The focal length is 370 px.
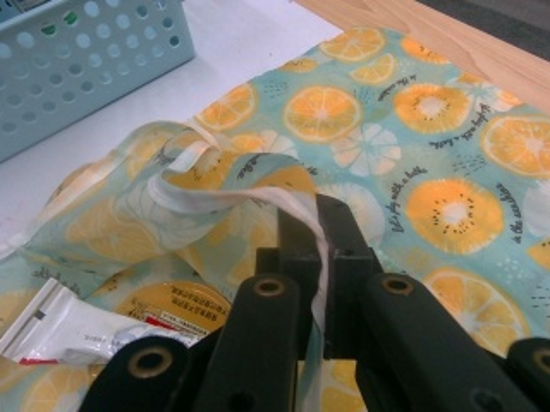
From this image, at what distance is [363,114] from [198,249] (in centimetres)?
14.2

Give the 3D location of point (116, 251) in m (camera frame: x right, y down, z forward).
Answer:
(-0.076, 0.022, 0.178)

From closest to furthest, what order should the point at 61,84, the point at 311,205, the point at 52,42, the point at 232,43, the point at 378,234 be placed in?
the point at 311,205 < the point at 378,234 < the point at 52,42 < the point at 61,84 < the point at 232,43

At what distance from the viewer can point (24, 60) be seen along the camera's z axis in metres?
0.234

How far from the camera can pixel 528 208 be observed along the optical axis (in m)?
0.190

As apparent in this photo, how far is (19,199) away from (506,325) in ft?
0.964

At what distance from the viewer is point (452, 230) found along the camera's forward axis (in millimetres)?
191

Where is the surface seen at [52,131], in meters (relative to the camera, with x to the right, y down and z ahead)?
(-0.166, -0.056, 0.277)

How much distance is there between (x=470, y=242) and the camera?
18.6cm

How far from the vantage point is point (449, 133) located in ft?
0.734

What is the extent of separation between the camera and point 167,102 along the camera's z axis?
0.286m

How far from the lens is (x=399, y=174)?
214mm

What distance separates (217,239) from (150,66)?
18.8cm

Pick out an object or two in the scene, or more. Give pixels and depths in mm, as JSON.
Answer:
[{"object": "packet", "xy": [62, 330], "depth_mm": 154}]

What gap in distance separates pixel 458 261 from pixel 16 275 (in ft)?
0.708

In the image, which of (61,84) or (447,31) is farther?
(447,31)

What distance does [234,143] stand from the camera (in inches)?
9.74

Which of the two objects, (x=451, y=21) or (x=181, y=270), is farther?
(x=451, y=21)
